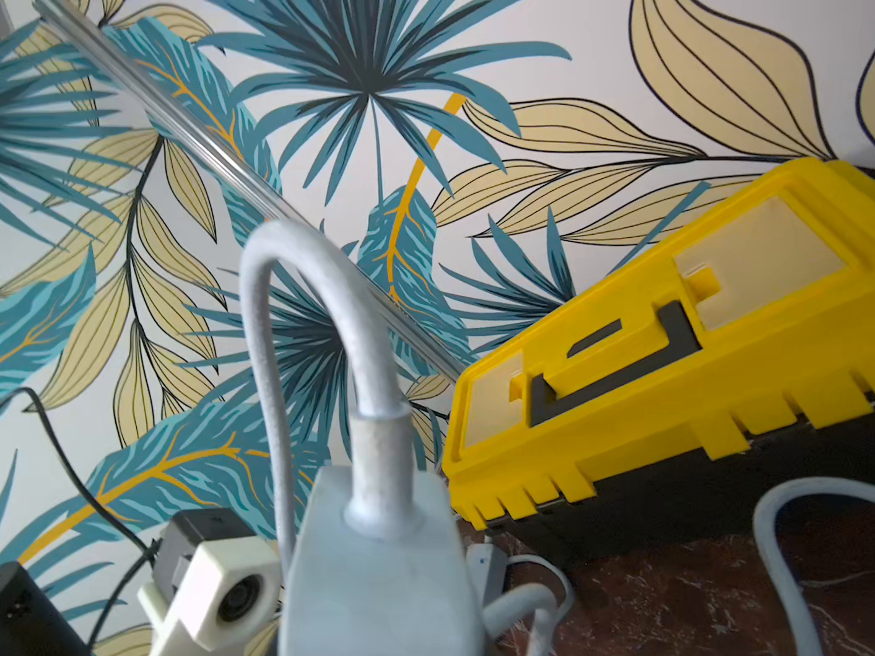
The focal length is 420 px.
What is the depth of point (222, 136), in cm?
71.9
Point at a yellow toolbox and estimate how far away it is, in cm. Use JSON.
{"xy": [805, 305], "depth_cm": 22.8}
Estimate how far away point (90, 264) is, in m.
0.624
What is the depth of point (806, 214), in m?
0.261
